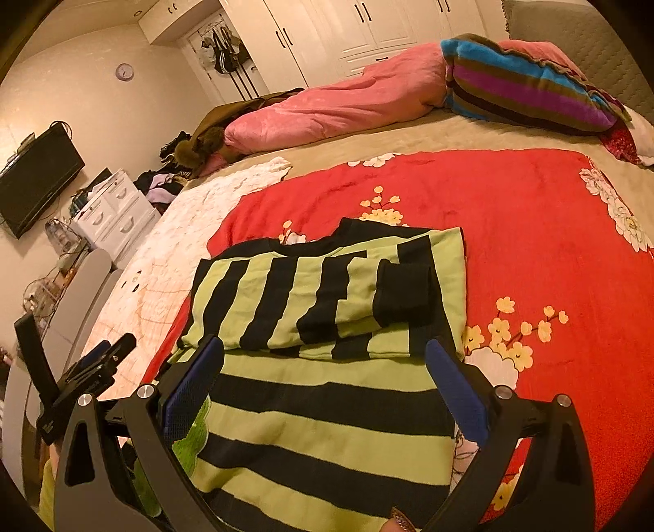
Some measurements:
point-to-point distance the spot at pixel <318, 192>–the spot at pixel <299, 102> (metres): 0.543
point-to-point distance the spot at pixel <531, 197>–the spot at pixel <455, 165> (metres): 0.162
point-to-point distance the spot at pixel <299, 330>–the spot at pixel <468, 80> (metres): 0.705
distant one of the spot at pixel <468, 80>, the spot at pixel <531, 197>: spot at pixel <468, 80>
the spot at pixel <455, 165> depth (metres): 0.400
